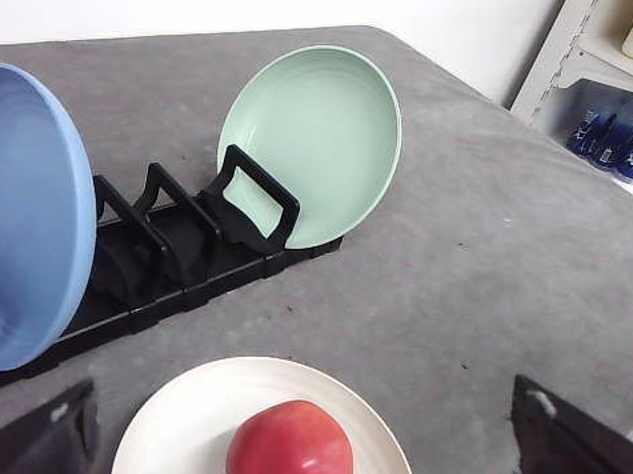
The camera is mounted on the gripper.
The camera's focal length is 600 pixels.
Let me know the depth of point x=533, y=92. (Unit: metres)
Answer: 1.73 m
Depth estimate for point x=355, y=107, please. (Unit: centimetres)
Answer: 59 cm
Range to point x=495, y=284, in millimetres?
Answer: 664 mm
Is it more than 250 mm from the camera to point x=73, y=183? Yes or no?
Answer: yes
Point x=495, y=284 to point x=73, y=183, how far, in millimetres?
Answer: 469 mm
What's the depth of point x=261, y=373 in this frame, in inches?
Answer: 18 in
